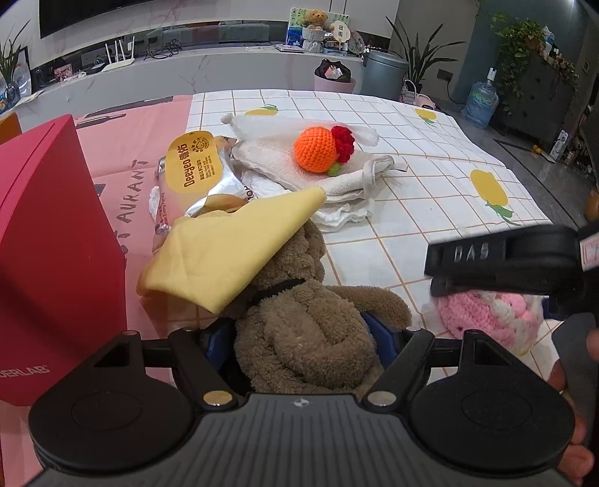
Input: What's the camera depth reading for the orange crocheted ball at <315, 150>, in m? Round it. Number only.
Output: 0.23
Input: What's the camera depth reading for the yellow cloth at <225, 247>, in m? Round it. Number only.
Output: 0.12
Input: What's the camera depth reading for the brown plush toy at <303, 337>, in m? Round it. Number only.
Output: 0.10
Input: What's the camera depth reading for the white grid-patterned tablecloth at <431, 157>, in m? Round it. Number only.
Output: 0.34
Input: What's the camera depth reading for pixel <519, 152>, in m? Round it. Number only.
Output: 1.77
Input: What's the camera depth reading for the white towel at <285, 165>, in m? Round it. Number only.
Output: 0.24
Input: In this image, is pixel <502, 67> over 0.68m away from the camera?
Output: yes
